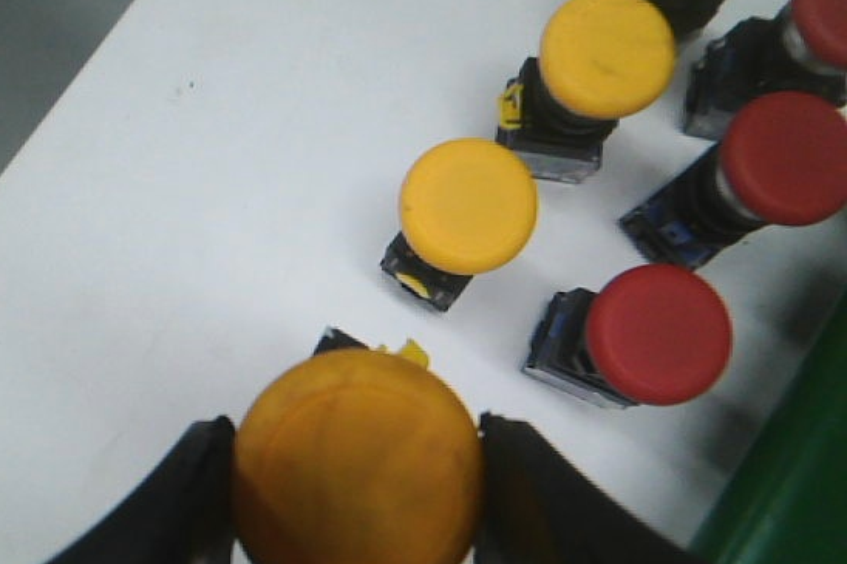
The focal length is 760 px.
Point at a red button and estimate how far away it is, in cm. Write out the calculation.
Pixel: (659, 336)
Edges: (609, 283), (709, 384)
Apparent size = √((709 − 609)² + (384 − 283)²) = 142 px
Real size ≈ 3.7 cm
Depth = focal length × real size ÷ apparent size = 760 × 3.7 ÷ 142 = 19.8 cm
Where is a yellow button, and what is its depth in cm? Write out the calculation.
Pixel: (467, 192)
Edges: (401, 206), (537, 206)
Apparent size = 537 − 401 = 136 px
Real size ≈ 3.7 cm
Depth = focal length × real size ÷ apparent size = 760 × 3.7 ÷ 136 = 20.7 cm
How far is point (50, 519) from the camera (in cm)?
26.7
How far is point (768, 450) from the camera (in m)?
0.210
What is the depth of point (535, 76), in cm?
24.2
